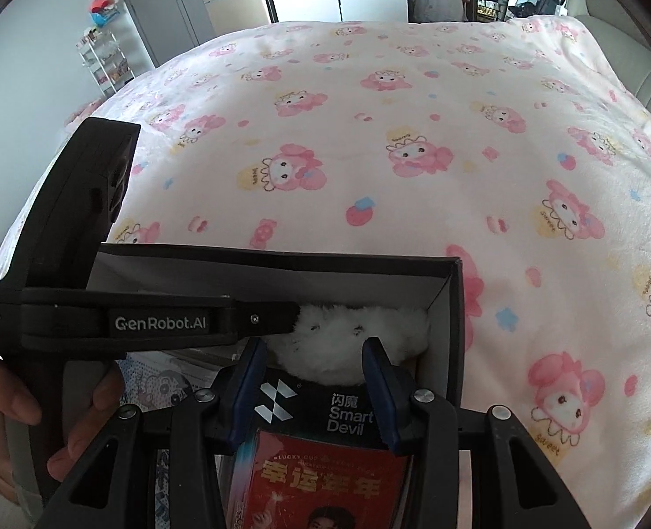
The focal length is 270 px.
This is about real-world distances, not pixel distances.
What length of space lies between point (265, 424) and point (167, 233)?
22.7 centimetres

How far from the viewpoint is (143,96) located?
53.7 centimetres

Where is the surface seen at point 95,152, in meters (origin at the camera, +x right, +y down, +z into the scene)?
(-0.088, -0.045, 0.070)

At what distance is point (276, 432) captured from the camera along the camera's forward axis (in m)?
0.13

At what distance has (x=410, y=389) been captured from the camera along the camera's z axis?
0.08 meters

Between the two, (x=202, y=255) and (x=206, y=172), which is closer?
(x=202, y=255)

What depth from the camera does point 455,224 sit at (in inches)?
8.52

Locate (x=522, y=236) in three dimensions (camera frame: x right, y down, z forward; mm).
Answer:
(181, -27, 200)

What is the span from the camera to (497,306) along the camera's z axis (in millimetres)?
173

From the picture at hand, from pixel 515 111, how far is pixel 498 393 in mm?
399

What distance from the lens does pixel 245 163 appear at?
0.963 feet

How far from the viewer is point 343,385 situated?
5.51 inches

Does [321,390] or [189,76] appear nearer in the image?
[321,390]

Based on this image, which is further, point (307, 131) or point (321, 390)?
point (307, 131)

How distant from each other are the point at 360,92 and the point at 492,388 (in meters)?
0.41

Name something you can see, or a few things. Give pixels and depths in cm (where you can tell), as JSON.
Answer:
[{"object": "pink cartoon-print blanket", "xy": [405, 157], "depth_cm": 26.8}, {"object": "white shelf rack", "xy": [101, 60]}, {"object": "dark grey box", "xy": [272, 275], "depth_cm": 12.4}]

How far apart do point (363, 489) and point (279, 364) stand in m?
0.09

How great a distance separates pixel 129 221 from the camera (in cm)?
28.3
